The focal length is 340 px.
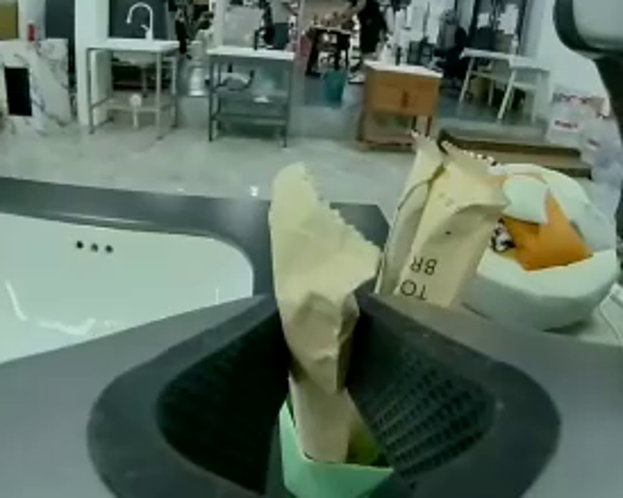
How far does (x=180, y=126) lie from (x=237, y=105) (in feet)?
1.941

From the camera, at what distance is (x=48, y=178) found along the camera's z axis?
206.3 cm

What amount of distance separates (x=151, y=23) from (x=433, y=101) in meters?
2.763

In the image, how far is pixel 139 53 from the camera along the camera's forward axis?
2.488 metres

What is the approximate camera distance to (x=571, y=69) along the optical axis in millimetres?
3491

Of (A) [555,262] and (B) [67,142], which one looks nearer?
(A) [555,262]

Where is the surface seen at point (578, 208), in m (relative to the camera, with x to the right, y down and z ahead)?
(1.349, -0.122, 1.507)

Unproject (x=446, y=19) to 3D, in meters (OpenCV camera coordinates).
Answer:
(2.191, -3.470, 4.336)

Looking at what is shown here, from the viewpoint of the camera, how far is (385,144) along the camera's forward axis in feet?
10.724

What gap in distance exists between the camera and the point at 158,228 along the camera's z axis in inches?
17.72

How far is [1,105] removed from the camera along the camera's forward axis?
2.375 metres

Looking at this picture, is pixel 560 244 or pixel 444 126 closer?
pixel 560 244

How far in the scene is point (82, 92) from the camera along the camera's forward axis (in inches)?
104.41

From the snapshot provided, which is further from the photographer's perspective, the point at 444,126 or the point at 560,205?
the point at 444,126

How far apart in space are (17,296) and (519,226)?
1676mm

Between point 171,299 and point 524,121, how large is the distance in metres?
4.748

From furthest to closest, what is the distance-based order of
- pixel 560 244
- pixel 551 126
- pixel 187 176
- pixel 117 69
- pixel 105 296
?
pixel 551 126 → pixel 117 69 → pixel 187 176 → pixel 560 244 → pixel 105 296

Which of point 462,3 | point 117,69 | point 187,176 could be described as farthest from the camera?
point 462,3

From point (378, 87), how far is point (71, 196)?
2868mm

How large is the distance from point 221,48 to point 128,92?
1.124 m

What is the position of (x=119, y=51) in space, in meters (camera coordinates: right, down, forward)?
(-1.727, -1.618, 2.429)

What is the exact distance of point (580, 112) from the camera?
10.348 ft

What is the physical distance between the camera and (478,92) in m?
4.511
